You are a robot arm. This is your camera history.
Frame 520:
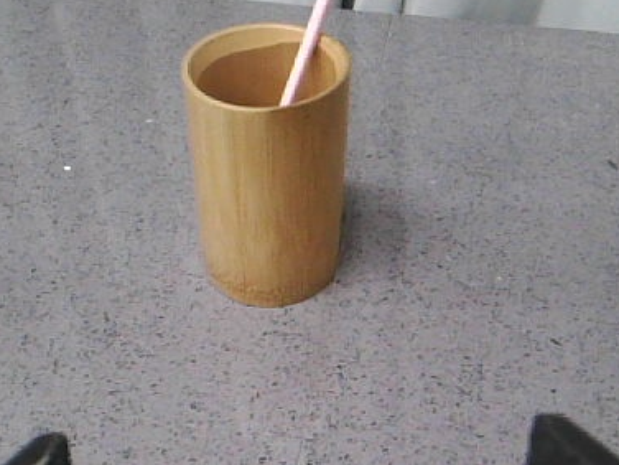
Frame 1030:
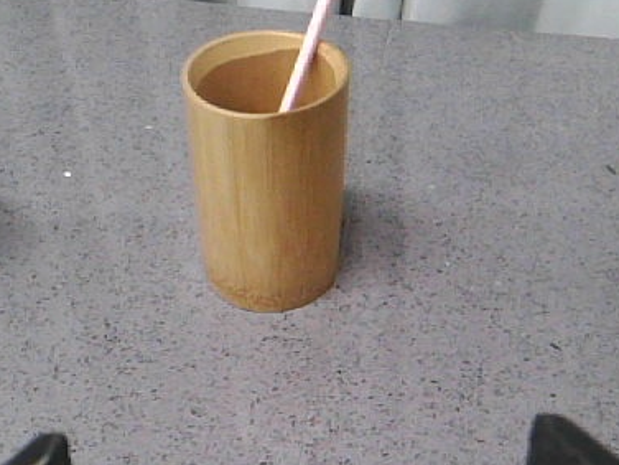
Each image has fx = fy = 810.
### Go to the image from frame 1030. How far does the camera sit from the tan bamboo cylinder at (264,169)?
The tan bamboo cylinder at (264,169) sits about 37.7cm away.

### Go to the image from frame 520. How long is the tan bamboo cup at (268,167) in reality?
About 14.8cm, I think.

